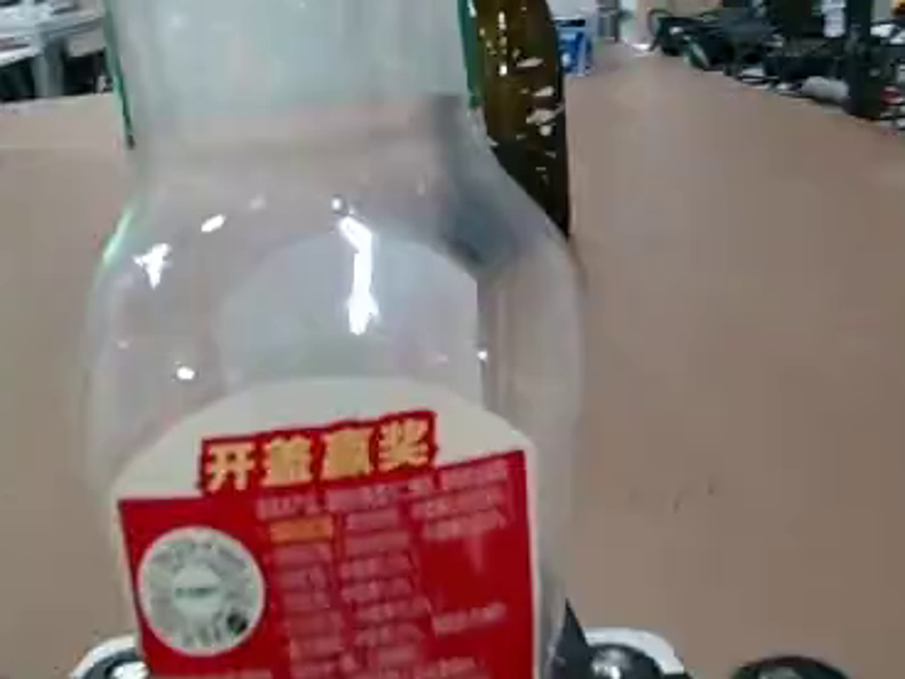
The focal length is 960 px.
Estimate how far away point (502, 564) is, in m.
0.095
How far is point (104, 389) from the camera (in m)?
0.098
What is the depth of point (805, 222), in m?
0.641
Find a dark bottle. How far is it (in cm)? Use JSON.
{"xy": [515, 30], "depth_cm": 59.7}
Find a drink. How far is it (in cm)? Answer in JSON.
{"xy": [335, 333], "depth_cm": 9.3}
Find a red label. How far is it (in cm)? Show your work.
Pixel: (335, 601)
Endpoints: (138, 616), (529, 551)
Apparent size = sqrt((529 - 138)^2 + (616 - 551)^2) = 396 px
True size: about 3.9 cm
Distance from the camera = focal length * true size / apparent size = 960 * 3.9 / 396 = 9.5 cm
